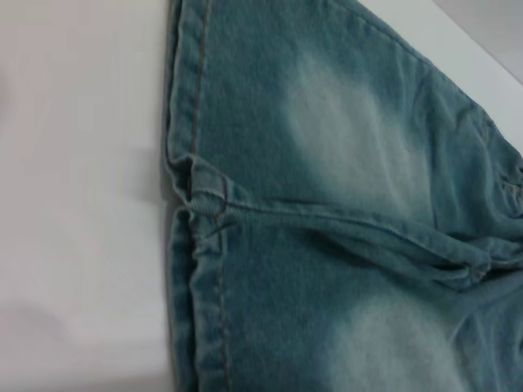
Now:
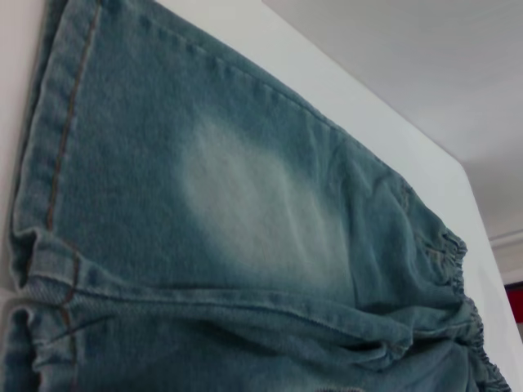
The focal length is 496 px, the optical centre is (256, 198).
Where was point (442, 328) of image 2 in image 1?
[515, 259]
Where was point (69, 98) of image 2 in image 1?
[199, 40]
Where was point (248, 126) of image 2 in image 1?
[342, 62]
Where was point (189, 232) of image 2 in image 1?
[296, 162]
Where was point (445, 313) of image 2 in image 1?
[518, 245]
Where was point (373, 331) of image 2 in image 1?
[458, 253]
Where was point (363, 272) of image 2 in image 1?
[443, 203]
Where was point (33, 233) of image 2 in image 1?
[188, 158]
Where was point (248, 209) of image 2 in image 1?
[343, 142]
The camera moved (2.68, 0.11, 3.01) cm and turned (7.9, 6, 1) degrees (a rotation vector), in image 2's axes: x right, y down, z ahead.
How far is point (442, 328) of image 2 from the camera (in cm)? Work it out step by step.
In image 1: (515, 259)
Lens distortion: small
Without the rotation = (515, 259) rotated by (-7.9, -6, -1) degrees = (459, 321)
Disparity in x = 459 - 442 = 17 px
Pixels from centre = 459 - 256 = 203 px
Depth = (focal length * move right - pixels from centre * move ahead) / disparity = (496 * 2.68 - 203 * 3.01) / 17 = (1329.28 - 611.03) / 17 = 718.25 / 17 = 42.2 cm
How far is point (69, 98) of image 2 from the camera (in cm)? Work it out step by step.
In image 1: (199, 40)
Lens distortion: small
Without the rotation = (199, 40) rotated by (-7.9, -6, -1) degrees = (146, 112)
Disparity in x = 146 - 69 = 77 px
Pixels from centre = 146 - 256 = -110 px
Depth = (focal length * move right - pixels from centre * move ahead) / disparity = (496 * 2.68 - (-110) * 3.01) / 77 = (1329.28 - (-331.1)) / 77 = 1660.38 / 77 = 21.6 cm
